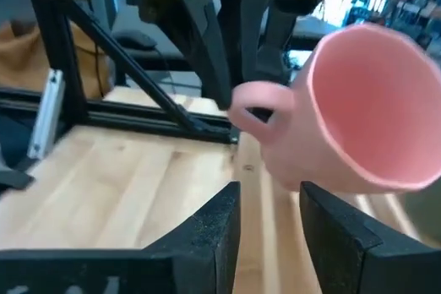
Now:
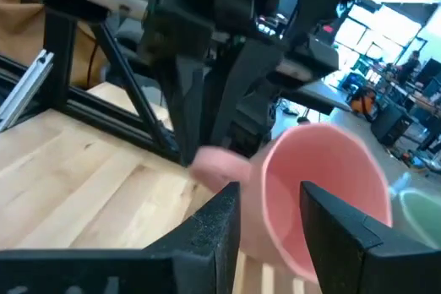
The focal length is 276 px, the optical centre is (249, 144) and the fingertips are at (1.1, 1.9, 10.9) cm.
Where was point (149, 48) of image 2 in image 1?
[151, 2]
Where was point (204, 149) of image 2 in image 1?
[239, 87]
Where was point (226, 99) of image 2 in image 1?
[246, 28]
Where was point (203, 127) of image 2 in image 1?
[231, 68]
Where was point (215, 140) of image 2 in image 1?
[246, 79]
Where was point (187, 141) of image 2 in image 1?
[218, 86]
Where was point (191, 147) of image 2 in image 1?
[224, 92]
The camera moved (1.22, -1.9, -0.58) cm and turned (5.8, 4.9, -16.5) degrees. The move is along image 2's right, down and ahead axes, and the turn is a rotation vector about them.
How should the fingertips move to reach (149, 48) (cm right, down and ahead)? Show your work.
Same point in image 1: (151, 2)
Lens distortion: small
With the camera's turn undone = (151, 2) rotated by (-5.8, -4.9, 16.5) degrees = (170, 8)
Disparity in y = 8 - 48 = -40 px
Pixels from centre = 8 - 144 = -136 px
Depth = (focal length · move down - pixels from centre · move ahead) / disparity = (276 · (-1.9) - (-136) · (-0.58)) / (-40) = (-524.4 - 78.88) / (-40) = -603.28 / (-40) = 15.1 cm
Right of the camera = (x - centre x) · depth / focal length = (149 - 249) · 15.1 / 276 = -5.5 cm
Down from the camera = (y - centre y) · depth / focal length = (48 - 144) · 15.1 / 276 = -5.3 cm
Offset = (right, down, depth) - fingertips = (-5.5, -5.3, 15.1) - (1.1, 1.9, 10.9) = (-6.6, -7.2, 4.2) cm
Would closing now pinch that exact spot? no
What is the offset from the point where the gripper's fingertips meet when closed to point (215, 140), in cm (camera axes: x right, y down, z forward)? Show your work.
Same point in image 1: (246, 79)
Lens distortion: small
With the camera's turn undone = (246, 79) rotated by (-5.8, -4.9, 16.5) degrees = (237, 106)
Disparity in y = 106 - 140 = -34 px
Pixels from centre = 106 - 144 = -38 px
Depth = (focal length · move down - pixels from centre · move ahead) / disparity = (276 · (-1.9) - (-38) · (-0.58)) / (-34) = (-524.4 - 22.04) / (-34) = -546.44 / (-34) = 16.1 cm
Right of the camera = (x - centre x) · depth / focal length = (215 - 249) · 16.1 / 276 = -2.0 cm
Down from the camera = (y - centre y) · depth / focal length = (140 - 144) · 16.1 / 276 = -0.2 cm
Offset = (right, down, depth) - fingertips = (-2.0, -0.2, 16.1) - (1.1, 1.9, 10.9) = (-3.1, -2.1, 5.2) cm
Would closing now pinch that exact spot? no
